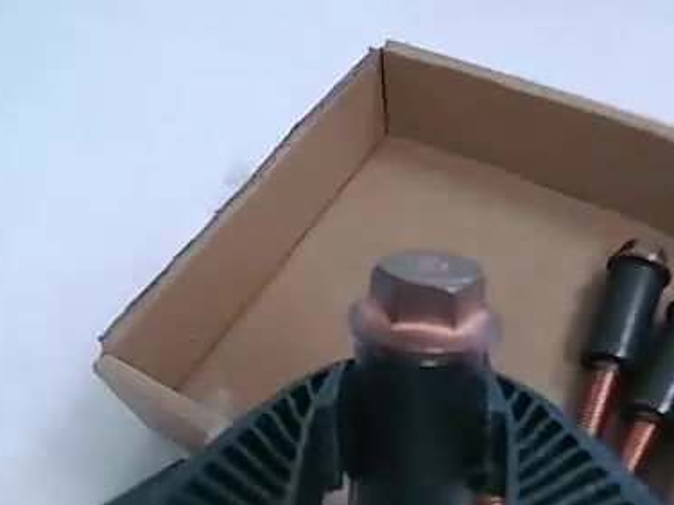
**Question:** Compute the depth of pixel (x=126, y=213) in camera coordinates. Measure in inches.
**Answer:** Roughly 12.8 inches

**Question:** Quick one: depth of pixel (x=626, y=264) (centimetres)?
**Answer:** Roughly 24.9 centimetres

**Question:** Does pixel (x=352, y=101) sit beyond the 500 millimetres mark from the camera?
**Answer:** Nope

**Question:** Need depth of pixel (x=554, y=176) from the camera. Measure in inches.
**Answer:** Roughly 11.4 inches

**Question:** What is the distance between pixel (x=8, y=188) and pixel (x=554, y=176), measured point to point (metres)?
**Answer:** Roughly 0.218 metres

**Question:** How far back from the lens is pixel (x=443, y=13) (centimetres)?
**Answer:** Roughly 37.6 centimetres

